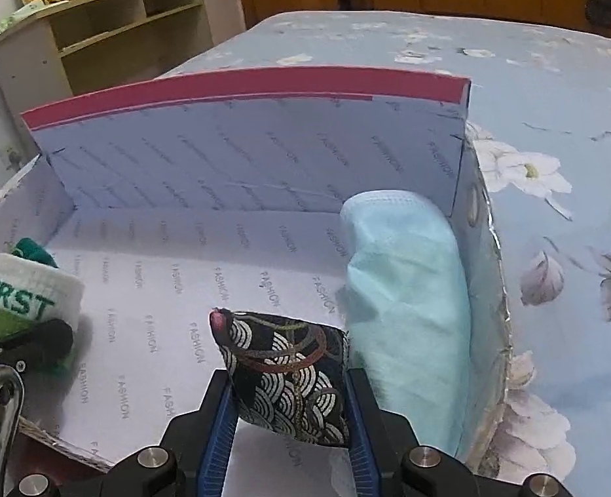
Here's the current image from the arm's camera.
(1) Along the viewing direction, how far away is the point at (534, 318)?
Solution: Approximately 6.4 inches
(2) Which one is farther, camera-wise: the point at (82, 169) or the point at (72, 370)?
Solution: The point at (82, 169)
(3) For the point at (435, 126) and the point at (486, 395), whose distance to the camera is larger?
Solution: The point at (435, 126)
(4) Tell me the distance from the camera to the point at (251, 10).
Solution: Approximately 116.7 inches
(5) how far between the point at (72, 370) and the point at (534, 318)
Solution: Approximately 8.9 inches
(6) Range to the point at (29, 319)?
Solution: Approximately 6.0 inches
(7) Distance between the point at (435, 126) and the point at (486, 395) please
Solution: Approximately 4.6 inches
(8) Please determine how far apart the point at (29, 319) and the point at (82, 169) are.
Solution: Approximately 5.2 inches
